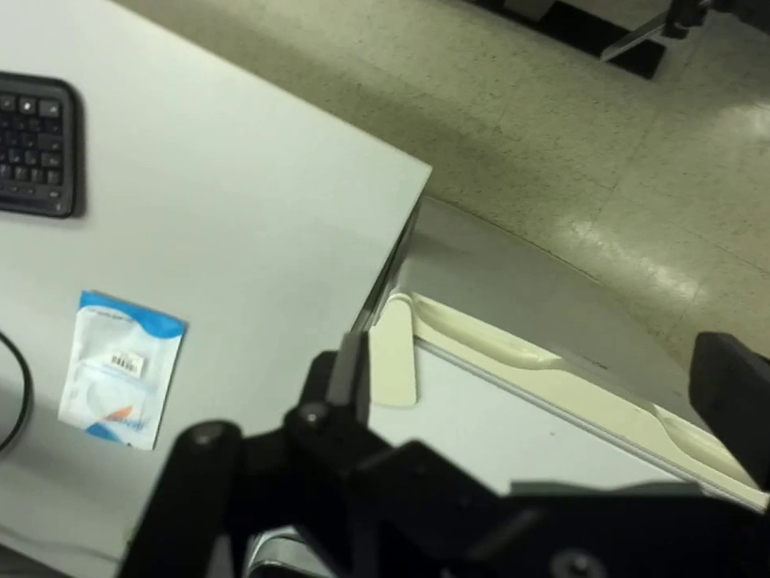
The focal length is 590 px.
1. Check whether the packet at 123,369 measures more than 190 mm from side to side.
No
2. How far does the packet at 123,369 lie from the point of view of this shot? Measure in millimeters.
About 820 mm from the camera.
